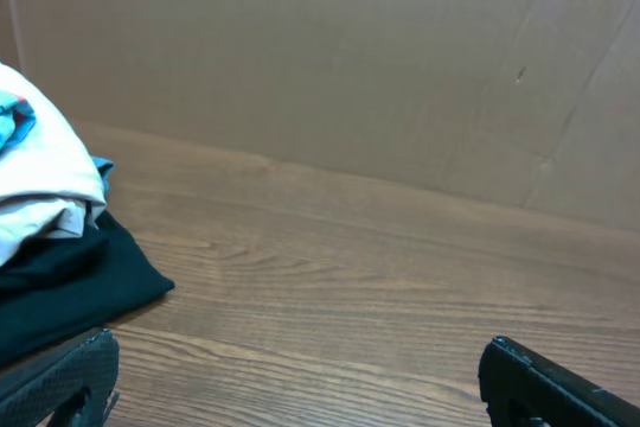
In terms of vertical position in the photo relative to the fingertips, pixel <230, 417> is further down.
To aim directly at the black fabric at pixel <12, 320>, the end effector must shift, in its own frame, down.
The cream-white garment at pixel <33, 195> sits 23.8 cm from the gripper's fingertips.
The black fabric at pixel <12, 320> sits 23.9 cm from the gripper's fingertips.
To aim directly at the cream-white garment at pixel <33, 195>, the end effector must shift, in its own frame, down.
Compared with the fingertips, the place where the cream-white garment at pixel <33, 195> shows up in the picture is higher.
